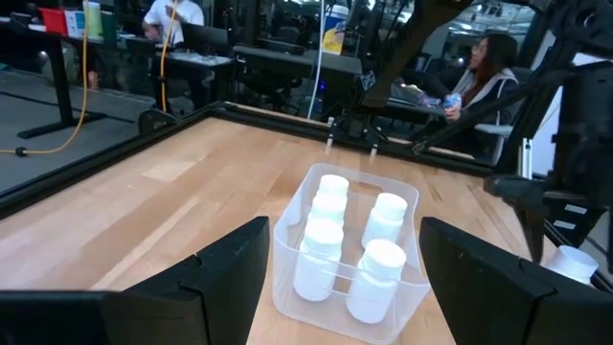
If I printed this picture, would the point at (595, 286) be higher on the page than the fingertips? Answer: No.
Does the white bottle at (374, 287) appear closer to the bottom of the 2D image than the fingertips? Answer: Yes.
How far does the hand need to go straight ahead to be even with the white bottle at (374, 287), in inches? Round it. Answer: About 4 inches.
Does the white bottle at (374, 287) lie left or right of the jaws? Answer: Right.
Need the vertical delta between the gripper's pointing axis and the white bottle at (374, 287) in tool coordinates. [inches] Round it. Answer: Down 4 inches.
